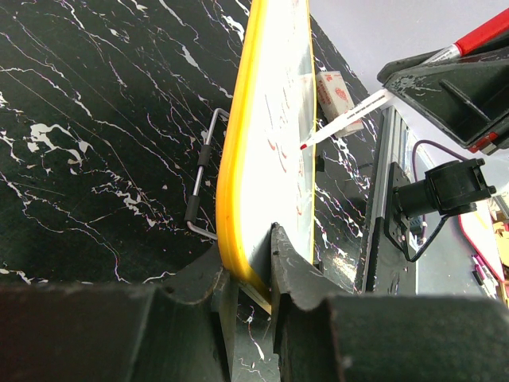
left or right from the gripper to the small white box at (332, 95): right
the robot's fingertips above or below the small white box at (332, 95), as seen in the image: below
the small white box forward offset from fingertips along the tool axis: 38.1 cm
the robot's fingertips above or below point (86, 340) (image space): above
